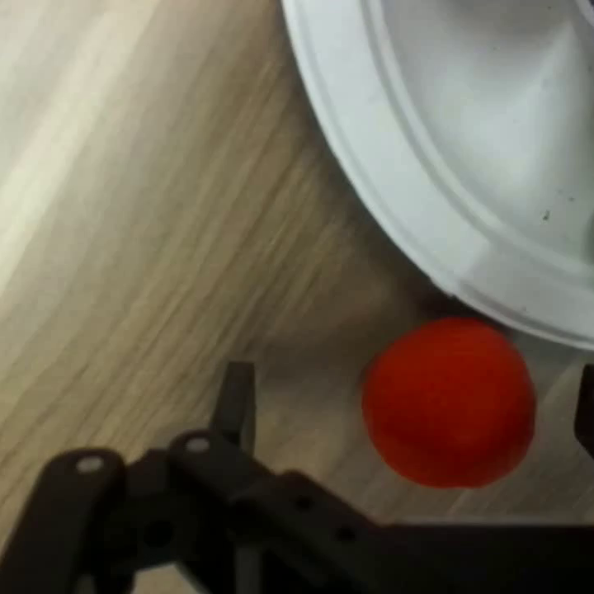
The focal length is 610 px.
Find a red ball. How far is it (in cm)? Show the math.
Position in the image: (450, 403)
Opposite edges: (413, 331), (488, 483)
Size in the image = √((488 − 413)² + (483 − 331)²) = 169 px
Real size ≈ 4.1 cm
Depth = focal length × real size ÷ size in the image = 610 × 4.1 ÷ 169 = 14.8 cm
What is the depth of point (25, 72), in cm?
14.6
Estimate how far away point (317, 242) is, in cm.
16.6
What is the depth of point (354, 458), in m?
0.190
